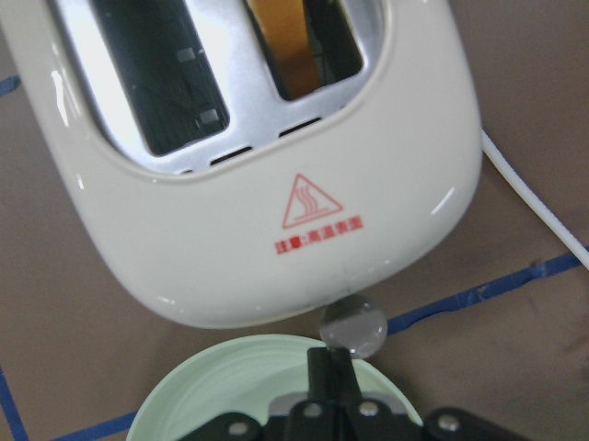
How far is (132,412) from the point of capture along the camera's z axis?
28.5 centimetres

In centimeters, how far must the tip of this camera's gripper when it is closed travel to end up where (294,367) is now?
11.5

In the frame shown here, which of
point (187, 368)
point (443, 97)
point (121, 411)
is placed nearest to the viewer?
point (443, 97)

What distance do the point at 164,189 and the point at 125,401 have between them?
22.4cm

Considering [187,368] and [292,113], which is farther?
[187,368]

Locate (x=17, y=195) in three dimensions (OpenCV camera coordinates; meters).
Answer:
(-0.192, -0.015, 0.288)

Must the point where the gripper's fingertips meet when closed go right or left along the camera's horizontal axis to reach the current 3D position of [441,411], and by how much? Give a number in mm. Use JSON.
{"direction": "right", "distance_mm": 25}

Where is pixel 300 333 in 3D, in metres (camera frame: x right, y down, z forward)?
(0.000, 0.075, 0.275)

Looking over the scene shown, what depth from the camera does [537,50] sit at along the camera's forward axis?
26.2cm

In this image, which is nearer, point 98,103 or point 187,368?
point 98,103

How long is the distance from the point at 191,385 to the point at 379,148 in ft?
0.702

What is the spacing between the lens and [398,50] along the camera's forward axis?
0.118 m

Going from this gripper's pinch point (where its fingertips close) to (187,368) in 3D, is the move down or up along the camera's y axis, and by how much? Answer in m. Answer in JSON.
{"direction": "down", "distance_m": 0.032}

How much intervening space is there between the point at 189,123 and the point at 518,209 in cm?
21.1

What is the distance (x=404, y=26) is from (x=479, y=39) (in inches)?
7.03

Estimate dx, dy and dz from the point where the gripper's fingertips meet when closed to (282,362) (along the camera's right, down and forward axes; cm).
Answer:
(-2.2, 3.1, 10.8)

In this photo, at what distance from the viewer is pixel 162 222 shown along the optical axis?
4.80 inches

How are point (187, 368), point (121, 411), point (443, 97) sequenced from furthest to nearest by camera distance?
point (121, 411) > point (187, 368) > point (443, 97)

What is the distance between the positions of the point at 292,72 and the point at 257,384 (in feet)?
0.678

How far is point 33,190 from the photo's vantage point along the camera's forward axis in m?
0.287

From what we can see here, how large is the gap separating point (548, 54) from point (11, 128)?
0.353m

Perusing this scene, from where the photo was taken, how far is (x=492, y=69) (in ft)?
0.868

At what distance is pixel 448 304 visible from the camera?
268mm

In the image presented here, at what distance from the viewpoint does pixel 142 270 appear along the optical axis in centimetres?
12.4

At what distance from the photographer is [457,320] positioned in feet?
0.880

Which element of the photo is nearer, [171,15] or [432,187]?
[432,187]

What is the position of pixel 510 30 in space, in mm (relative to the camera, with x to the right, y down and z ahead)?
(131, -117, 264)
